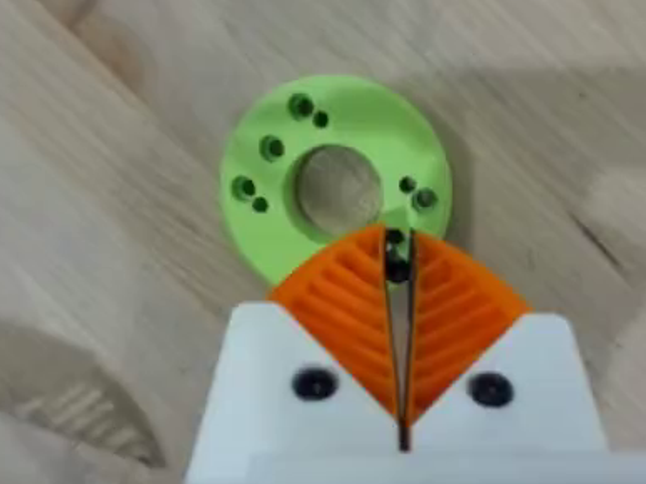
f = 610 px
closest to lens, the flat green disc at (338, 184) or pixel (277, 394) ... pixel (277, 394)
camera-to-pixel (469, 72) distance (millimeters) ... 207
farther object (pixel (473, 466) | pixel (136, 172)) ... pixel (136, 172)
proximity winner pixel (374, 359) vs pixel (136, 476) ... pixel (374, 359)
